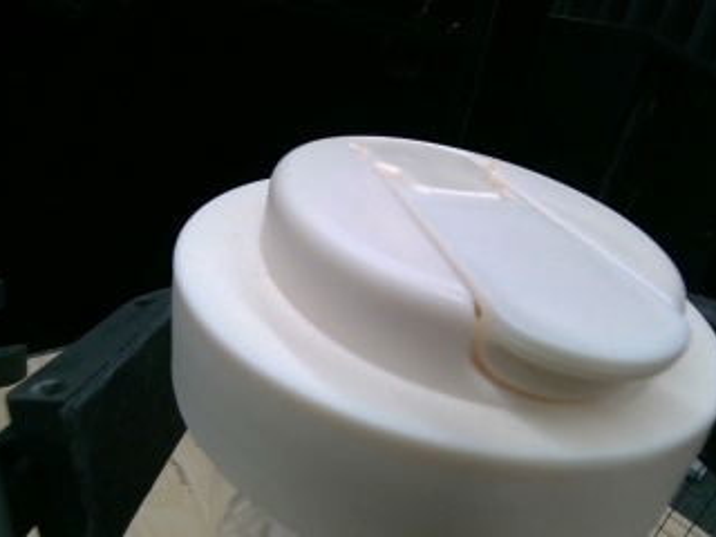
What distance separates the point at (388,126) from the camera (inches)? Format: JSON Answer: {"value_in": 56.4}
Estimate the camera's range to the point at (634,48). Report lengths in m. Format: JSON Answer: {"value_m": 1.254}
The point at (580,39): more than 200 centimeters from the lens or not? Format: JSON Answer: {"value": false}
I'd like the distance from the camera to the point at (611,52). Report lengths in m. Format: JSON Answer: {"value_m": 1.294}
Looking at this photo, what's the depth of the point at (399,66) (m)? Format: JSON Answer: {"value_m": 1.352}
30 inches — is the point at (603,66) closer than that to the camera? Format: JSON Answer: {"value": false}
